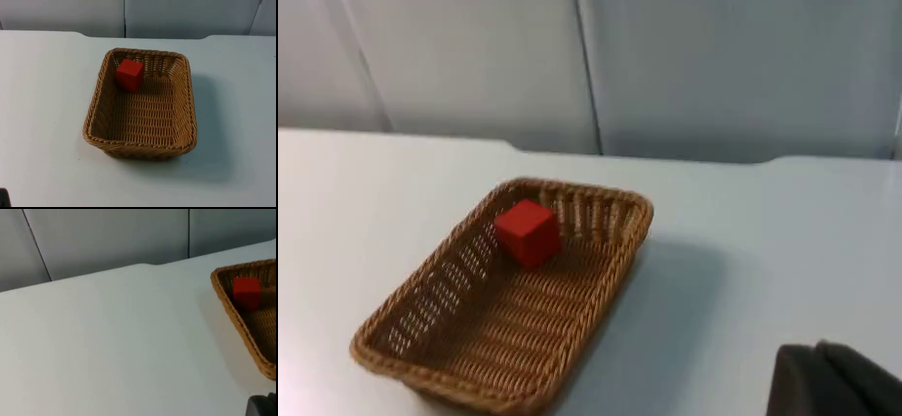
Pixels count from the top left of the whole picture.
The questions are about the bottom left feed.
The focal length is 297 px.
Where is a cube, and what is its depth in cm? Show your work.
Position in the image: (247, 293)
Opposite edges: (247, 277), (247, 310)
Size in pixels = 310 - 277 = 33 px
Actual size ≈ 6.8 cm
Distance = focal length · actual size / size in pixels = 297 · 6.8 / 33 = 61.2 cm
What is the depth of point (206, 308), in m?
0.640
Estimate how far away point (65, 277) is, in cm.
81.1
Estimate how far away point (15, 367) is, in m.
0.563
